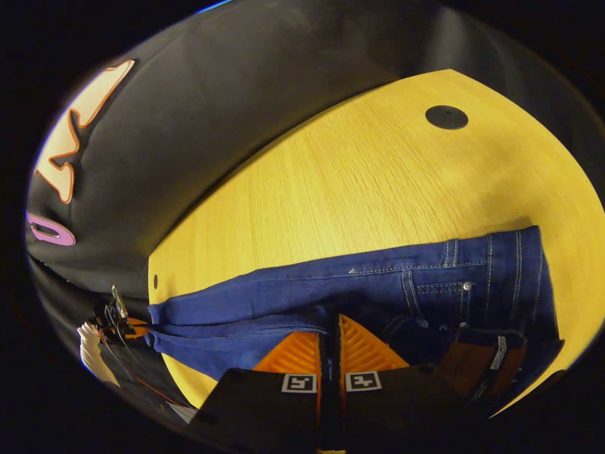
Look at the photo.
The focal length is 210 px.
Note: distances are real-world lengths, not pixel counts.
Euclidean distance the spot at [371, 267] to the spot at [179, 231]: 19.8 inches.
measured depth of the spot at [161, 193]: 15.2 inches.
the spot at [427, 262] z-depth: 5.4 inches.
true distance the spot at [161, 193] to the spot at [308, 372]: 19.3 inches.
farther object (the spot at [296, 173] | the spot at [455, 153]): The spot at [296, 173].
